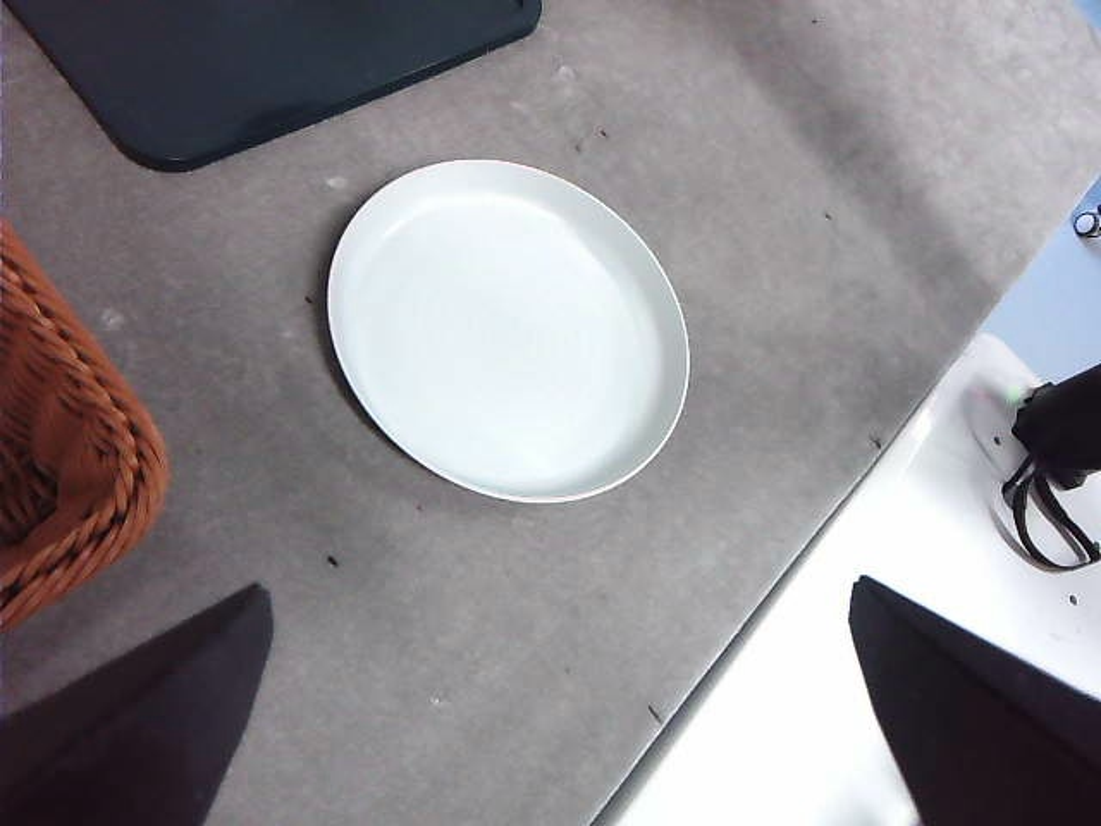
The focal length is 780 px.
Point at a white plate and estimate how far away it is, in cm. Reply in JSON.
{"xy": [508, 329], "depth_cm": 39.9}
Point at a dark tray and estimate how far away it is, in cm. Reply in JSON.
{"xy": [260, 71], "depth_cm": 39.6}
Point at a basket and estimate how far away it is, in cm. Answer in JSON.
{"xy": [69, 467], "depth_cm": 27.3}
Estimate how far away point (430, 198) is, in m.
0.40
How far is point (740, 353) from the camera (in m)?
0.46
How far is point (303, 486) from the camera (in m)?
0.34
